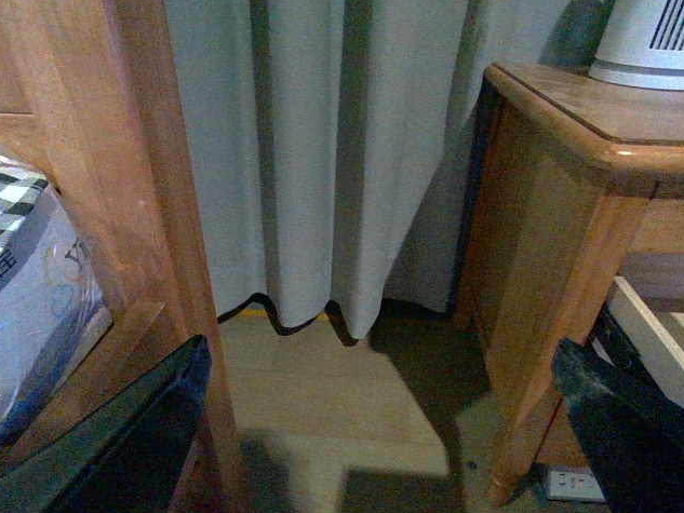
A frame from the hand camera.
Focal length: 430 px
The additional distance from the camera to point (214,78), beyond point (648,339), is 28 cm.
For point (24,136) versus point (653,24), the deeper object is point (653,24).
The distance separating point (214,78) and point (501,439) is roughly 62 cm.
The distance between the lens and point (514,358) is 51 cm.
